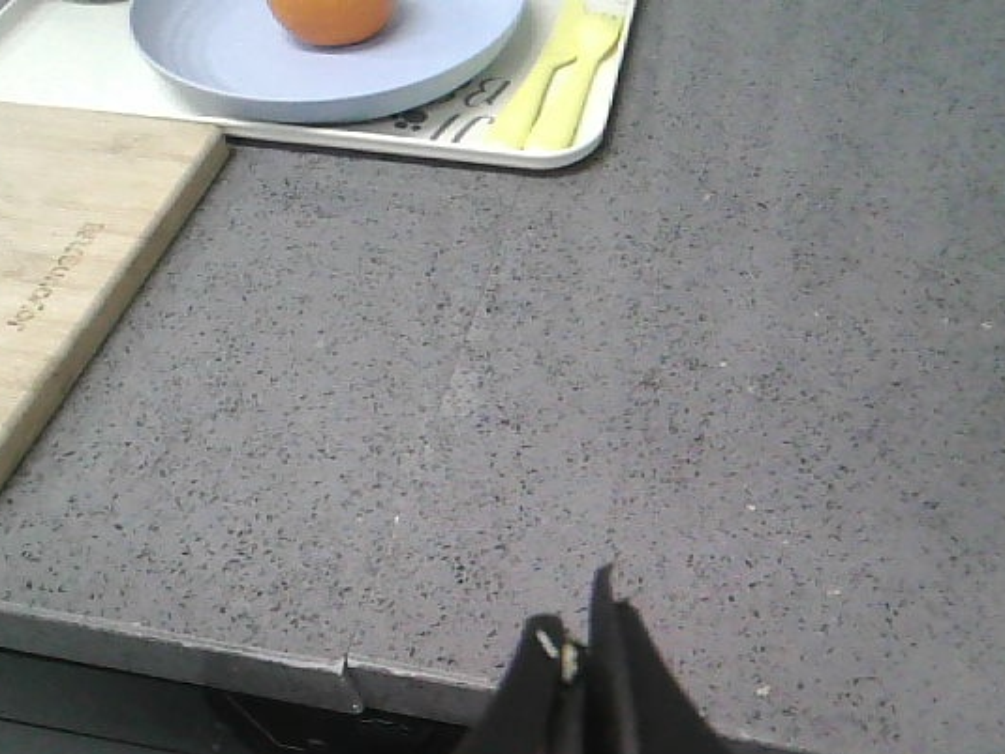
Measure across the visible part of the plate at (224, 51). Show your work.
Actual size ≈ 18.6 cm
Edge pixels: (149, 62), (491, 62)
Size in pixels = 491 − 149 = 342 px
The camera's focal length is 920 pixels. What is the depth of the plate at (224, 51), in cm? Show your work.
Depth = focal length × actual size ÷ size in pixels = 920 × 18.6 ÷ 342 = 50.0 cm
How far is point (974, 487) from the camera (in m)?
0.358
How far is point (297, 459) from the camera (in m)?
0.367
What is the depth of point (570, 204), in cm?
46.4
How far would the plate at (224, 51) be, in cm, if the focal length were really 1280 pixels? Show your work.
Depth = focal length × actual size ÷ size in pixels = 1280 × 18.6 ÷ 342 = 69.6 cm
